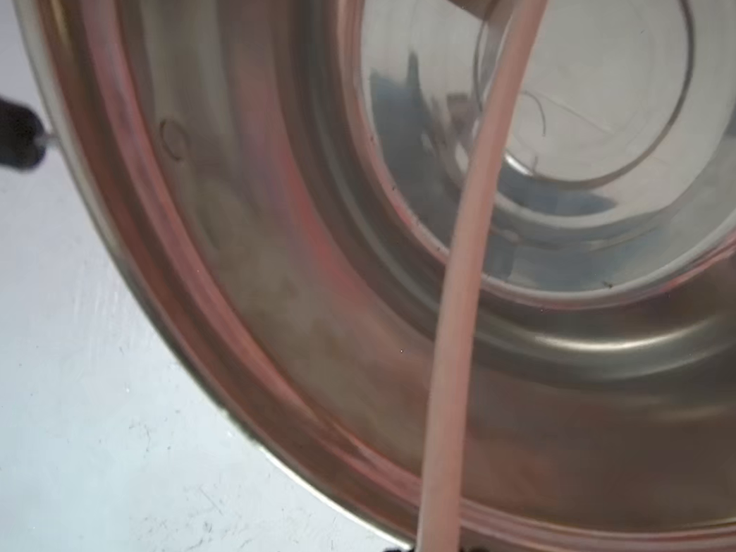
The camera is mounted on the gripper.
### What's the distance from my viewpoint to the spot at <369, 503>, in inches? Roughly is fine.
Looks like 5 in.

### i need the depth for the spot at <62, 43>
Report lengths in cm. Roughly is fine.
Its depth is about 11 cm.

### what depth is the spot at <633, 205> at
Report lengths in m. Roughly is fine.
0.19 m, roughly.

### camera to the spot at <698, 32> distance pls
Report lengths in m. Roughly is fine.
Close to 0.17 m.

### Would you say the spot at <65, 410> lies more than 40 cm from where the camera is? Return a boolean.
false

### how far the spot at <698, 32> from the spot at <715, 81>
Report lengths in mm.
About 19 mm, straight-line.

